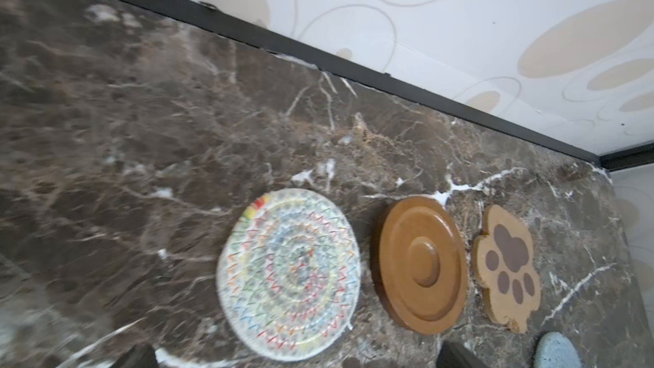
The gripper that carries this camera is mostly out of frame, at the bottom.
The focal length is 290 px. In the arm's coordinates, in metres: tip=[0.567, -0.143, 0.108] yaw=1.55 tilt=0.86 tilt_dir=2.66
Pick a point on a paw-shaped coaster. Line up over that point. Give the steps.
Paw-shaped coaster: at (503, 246)
Spot straight below the gripper: (225, 328)
Gap right in the picture ≈ 0.303 m
Gap up in the picture ≈ 0.062 m
Picture right, in the arm's axes = (cos(yaw), sin(yaw)) = (cos(1.55), sin(1.55)) = (0.021, 1.000)
Picture up, in the arm's axes = (-sin(yaw), cos(yaw)) = (-1.000, 0.021)
Move = gap right * picture right + gap up * picture up = 0.303 * (0.021, 1.000) + 0.062 * (-1.000, 0.021) = (-0.056, 0.304) m
Goal = tip + move = (0.567, -0.143) + (-0.056, 0.304) = (0.511, 0.161) m
Length of the move = sqrt((-0.056)^2 + 0.304^2) = 0.309 m
Lined up already (within 0.02 m)? 0.309 >= 0.02, so no
